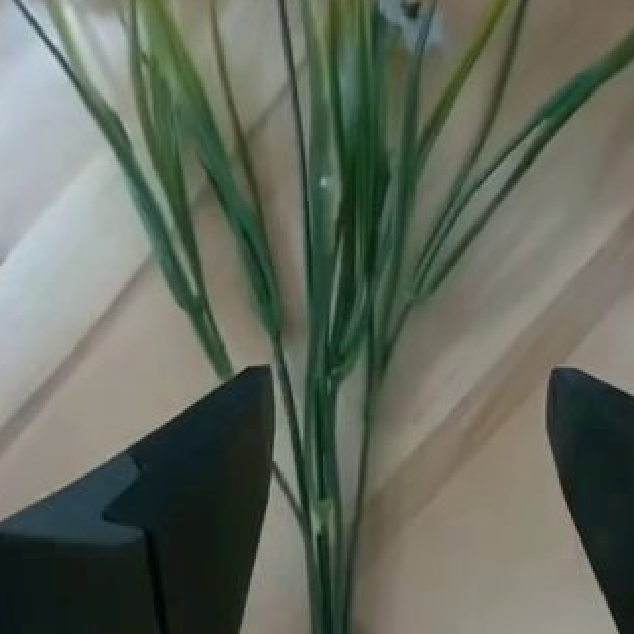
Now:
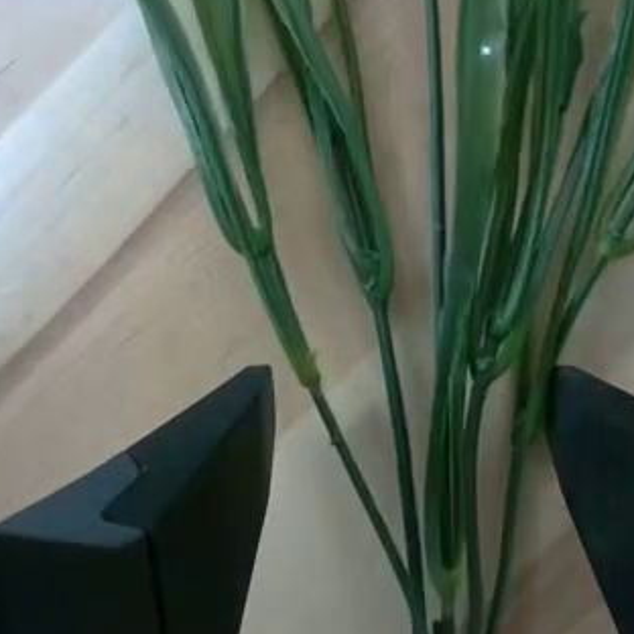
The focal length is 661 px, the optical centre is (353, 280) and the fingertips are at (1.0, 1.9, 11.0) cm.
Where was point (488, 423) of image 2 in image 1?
[343, 408]
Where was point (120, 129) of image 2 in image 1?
[98, 235]
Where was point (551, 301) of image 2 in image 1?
[380, 329]
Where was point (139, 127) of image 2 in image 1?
[110, 233]
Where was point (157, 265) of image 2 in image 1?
[126, 324]
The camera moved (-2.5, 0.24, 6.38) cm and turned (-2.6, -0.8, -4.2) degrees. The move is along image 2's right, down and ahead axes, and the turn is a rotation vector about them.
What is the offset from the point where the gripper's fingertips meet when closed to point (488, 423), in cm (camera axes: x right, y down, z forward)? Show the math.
Match in image 1: (343, 408)
Lens distortion: small
Without the rotation = (343, 408) rotated by (2.6, 0.8, 4.2) degrees = (344, 376)
Shift in x = 344 - 488 = -144 px
Pixels from centre = 344 - 353 = -9 px
Depth = (focal length * move right - pixels from centre * move ahead) / shift = (661 * (-2.5) - (-9) * 6.38) / (-144) = (-1652.5 - (-57.42)) / (-144) = -1595.08 / (-144) = 11.1 cm
Right of the camera = (x - centre x) * depth / focal length = (488 - 353) * 11.1 / 661 = 2.3 cm
Down from the camera = (y - centre y) * depth / focal length = (423 - 280) * 11.1 / 661 = 2.4 cm
Offset = (right, down, depth) - fingertips = (2.3, 2.4, 11.1) - (1.0, 1.9, 11.0) = (1.3, 0.5, 0.1) cm
Between the fingers? yes
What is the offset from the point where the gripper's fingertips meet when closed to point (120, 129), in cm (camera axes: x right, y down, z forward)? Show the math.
Match in image 1: (98, 235)
Lens distortion: small
Without the rotation = (98, 235) rotated by (2.6, 0.8, 4.2) degrees = (112, 187)
Shift in y = 187 - 129 = 58 px
Pixels from centre = 187 - 280 = -93 px
Depth = (focal length * move down - pixels from centre * move ahead) / shift = (661 * 0.24 - (-93) * 6.38) / 58 = (158.64 - (-593.34)) / 58 = 751.98 / 58 = 13.0 cm
Right of the camera = (x - centre x) * depth / focal length = (120 - 353) * 13.0 / 661 = -4.6 cm
Down from the camera = (y - centre y) * depth / focal length = (129 - 280) * 13.0 / 661 = -3.0 cm
Offset = (right, down, depth) - fingertips = (-4.6, -3.0, 13.0) - (1.0, 1.9, 11.0) = (-5.6, -4.9, 2.0) cm
Between the fingers? no
